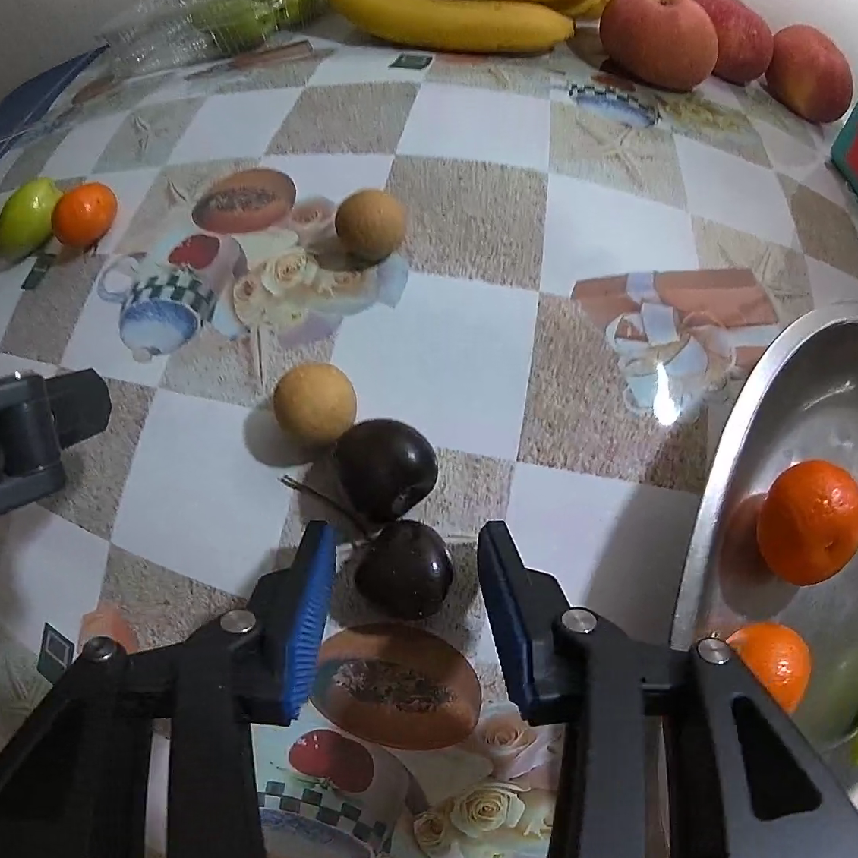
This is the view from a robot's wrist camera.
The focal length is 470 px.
Suppose the lens is sharp at the distance of the green fruit at (22, 227). Is the small dark fruit at (405, 573) blurry from being behind the focus or in front of the focus?
In front of the focus
Would a hand coming straight in from the right edge of the frame pass the small dark fruit at (405, 573)'s horizontal position before reaching the green fruit at (22, 227)'s?
Yes
If the image were rotated by 180 degrees, would the green fruit at (22, 227) lie to the right or left of the small dark fruit at (405, 573)?
Right
